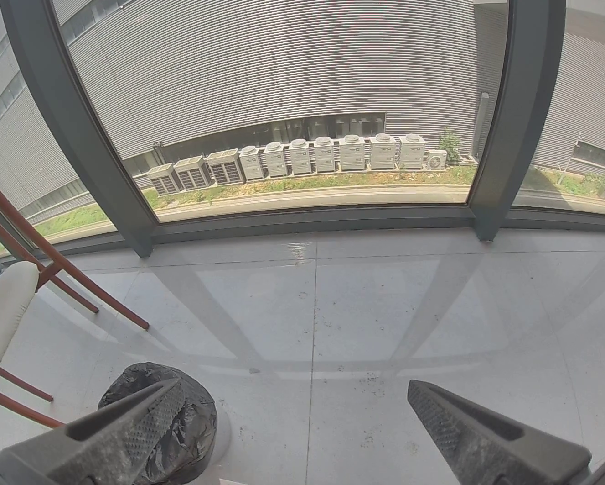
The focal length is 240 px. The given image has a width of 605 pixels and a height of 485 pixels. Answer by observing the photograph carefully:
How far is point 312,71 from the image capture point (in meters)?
0.652

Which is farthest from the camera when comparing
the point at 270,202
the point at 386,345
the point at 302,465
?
the point at 270,202

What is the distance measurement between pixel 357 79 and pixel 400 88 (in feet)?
0.458

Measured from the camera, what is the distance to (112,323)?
734 millimetres

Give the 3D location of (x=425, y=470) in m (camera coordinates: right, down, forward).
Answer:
(0.287, 0.505, 0.351)

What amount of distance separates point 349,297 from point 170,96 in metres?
0.898

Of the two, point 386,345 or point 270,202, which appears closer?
point 386,345

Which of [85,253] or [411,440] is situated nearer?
[411,440]

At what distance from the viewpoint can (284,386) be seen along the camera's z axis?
21.53 inches

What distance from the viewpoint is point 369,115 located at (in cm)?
72.6

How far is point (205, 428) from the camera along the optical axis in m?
0.319

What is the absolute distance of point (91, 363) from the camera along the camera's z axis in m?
0.611

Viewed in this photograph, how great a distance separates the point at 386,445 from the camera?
41.2 cm

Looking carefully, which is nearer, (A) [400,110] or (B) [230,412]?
(B) [230,412]

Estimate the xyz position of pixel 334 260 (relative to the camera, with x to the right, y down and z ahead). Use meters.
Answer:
(0.113, 0.062, 0.828)

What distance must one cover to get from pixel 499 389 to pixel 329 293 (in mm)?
571

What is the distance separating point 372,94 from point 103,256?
1.454 metres

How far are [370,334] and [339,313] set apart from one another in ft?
0.371

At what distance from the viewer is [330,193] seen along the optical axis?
92.5 cm

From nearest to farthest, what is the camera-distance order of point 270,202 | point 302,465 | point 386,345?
1. point 302,465
2. point 386,345
3. point 270,202

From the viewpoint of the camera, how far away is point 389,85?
25.84 inches

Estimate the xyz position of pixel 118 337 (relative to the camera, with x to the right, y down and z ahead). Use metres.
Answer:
(-0.682, 0.333, 0.688)

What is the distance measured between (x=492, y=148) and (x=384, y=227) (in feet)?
1.569
